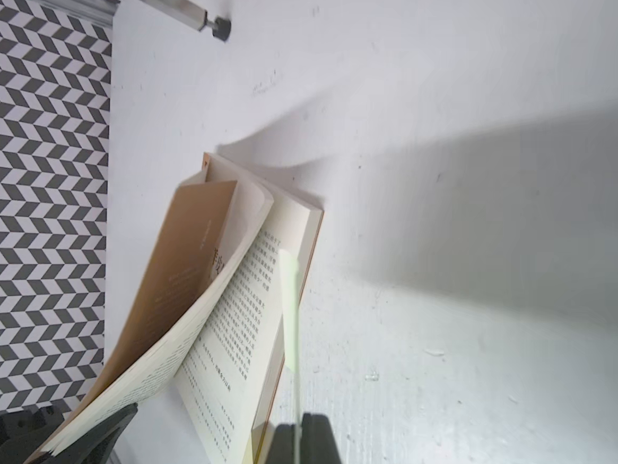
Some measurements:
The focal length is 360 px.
From the viewpoint of this photo, the table seen at x=565, y=185 is 4.9 inches away.
For pixel x=29, y=220 versus pixel x=369, y=174, the deeper object is pixel x=29, y=220.
Measured in 3D, the distance from the table seen at x=565, y=185 to pixel x=519, y=218 is 0.6 inches.
Relative to the camera, pixel x=27, y=372 sits at a depth of 21.4 inches.
The depth at pixel x=131, y=142 is 17.9 inches.
Out of pixel x=346, y=5 and pixel x=519, y=218, the one further from the camera is pixel x=346, y=5.
From pixel x=29, y=220 to pixel x=369, y=174 it is 24.4 inches.
Seen from the camera, pixel x=305, y=443 lies at a depth of 3.0 inches.
